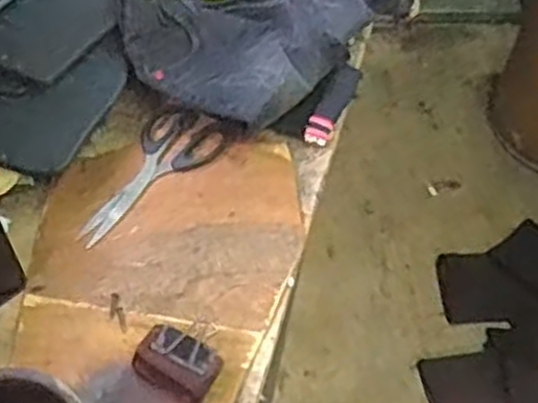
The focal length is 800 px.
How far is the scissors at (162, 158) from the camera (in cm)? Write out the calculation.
Edges: (77, 237), (234, 126)
Physical size parallel to the image plane: about 19.5 cm
Size in pixels = sqrt((234 - 77)^2 + (237 - 126)^2) = 192 px
Distance from the camera = focal length * physical size / size in pixels = 800 * 19.5 / 192 = 81.2 cm
